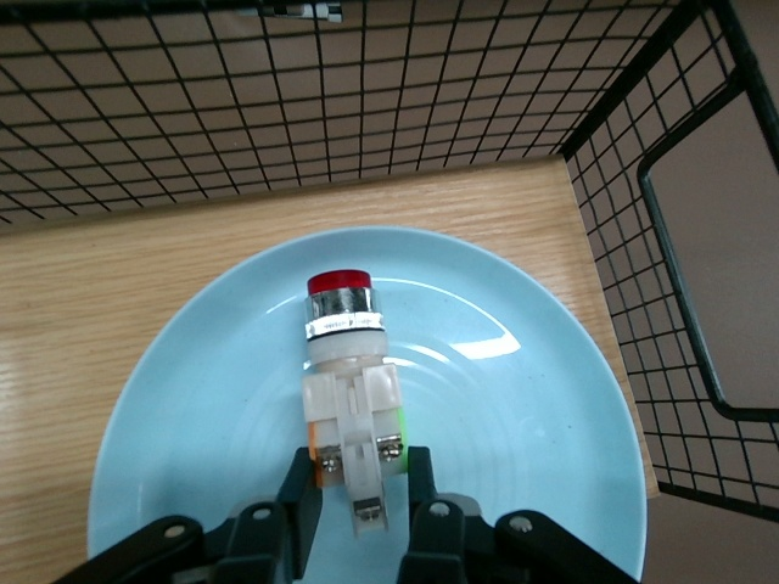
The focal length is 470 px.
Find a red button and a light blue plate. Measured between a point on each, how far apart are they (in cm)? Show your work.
Red button: at (342, 279), depth ≈ 15.6 cm
Light blue plate: at (515, 404), depth ≈ 17.7 cm
Offset across the image ≈ 7.8 cm
Depth offset = 17.7 - 15.6 = 2.1 cm
Straight-line distance = sqrt(offset across the image^2 + depth offset^2) = sqrt(7.8^2 + 2.1^2) = 8.1 cm
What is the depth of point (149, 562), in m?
0.10
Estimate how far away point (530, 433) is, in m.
0.17
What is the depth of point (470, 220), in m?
0.20
